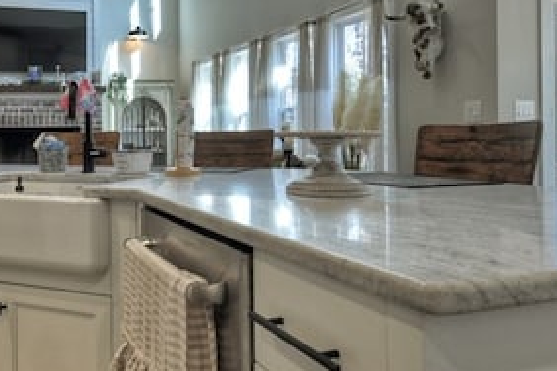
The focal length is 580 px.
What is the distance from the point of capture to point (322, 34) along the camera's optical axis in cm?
496

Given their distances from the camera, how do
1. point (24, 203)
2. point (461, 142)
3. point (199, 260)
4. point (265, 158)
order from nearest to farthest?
1. point (199, 260)
2. point (24, 203)
3. point (461, 142)
4. point (265, 158)

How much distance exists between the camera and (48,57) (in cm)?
668

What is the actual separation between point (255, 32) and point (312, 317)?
559 centimetres

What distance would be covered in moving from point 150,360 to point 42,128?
616cm

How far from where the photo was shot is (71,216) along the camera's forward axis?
1.65m

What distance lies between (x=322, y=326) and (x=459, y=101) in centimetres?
334

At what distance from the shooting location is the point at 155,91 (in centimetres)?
782

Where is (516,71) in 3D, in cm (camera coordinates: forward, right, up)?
(370, 133, 68)

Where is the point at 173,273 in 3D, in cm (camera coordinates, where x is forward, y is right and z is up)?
(110, -20, -17)

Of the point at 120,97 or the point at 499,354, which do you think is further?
the point at 120,97

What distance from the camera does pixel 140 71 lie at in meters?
7.78

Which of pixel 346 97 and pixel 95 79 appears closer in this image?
pixel 346 97

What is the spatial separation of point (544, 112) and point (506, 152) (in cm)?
205

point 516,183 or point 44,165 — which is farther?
point 44,165

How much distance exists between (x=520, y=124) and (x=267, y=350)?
1346mm

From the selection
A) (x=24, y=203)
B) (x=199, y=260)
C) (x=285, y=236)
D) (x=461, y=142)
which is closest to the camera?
(x=285, y=236)

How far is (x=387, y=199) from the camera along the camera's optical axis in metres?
1.36

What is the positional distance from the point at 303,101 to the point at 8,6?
13.1ft

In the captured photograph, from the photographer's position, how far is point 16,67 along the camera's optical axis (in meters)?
6.53

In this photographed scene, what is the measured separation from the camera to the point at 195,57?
7613mm

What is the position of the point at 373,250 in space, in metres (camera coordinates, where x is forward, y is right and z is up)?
(0.77, 0.11, -0.08)

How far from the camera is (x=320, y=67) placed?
16.4 ft
